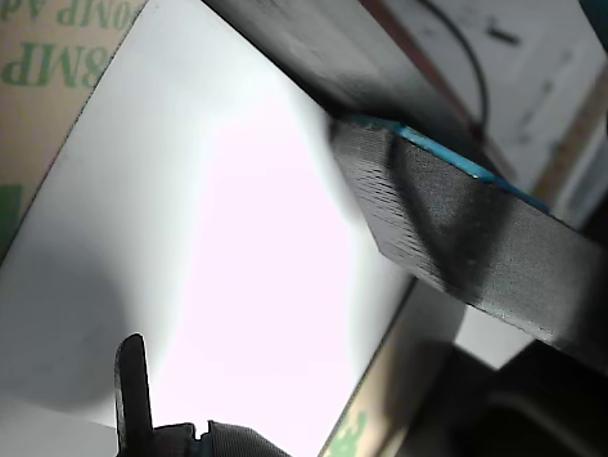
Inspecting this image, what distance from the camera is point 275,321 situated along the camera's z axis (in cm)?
15.8

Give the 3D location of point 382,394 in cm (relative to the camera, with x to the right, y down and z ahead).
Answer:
(1.8, 3.7, 19.7)

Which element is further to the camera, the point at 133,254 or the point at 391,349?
the point at 391,349

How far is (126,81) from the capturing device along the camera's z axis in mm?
113

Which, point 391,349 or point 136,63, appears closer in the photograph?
point 136,63

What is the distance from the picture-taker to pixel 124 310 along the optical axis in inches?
5.12

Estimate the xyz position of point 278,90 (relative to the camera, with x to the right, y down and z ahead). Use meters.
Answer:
(-0.004, -0.021, 0.136)

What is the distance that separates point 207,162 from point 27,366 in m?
0.040

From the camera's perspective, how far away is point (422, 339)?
202mm

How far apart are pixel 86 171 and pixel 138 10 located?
0.022 m

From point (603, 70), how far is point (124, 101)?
1.838m

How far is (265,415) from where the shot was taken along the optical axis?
0.167 m

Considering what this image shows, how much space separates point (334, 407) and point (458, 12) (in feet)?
5.828

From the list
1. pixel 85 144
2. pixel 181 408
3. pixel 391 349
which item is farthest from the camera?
pixel 391 349

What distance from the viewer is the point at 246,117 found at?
133 mm

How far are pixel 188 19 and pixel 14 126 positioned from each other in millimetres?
29

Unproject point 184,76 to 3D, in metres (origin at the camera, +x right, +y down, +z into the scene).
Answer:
(-0.016, -0.021, 0.121)

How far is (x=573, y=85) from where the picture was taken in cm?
176.9

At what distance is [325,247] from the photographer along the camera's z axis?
0.529ft

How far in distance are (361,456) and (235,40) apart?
11.2 centimetres

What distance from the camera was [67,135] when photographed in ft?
0.362

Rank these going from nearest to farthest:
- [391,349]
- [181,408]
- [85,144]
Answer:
1. [85,144]
2. [181,408]
3. [391,349]

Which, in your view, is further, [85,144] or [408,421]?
[408,421]
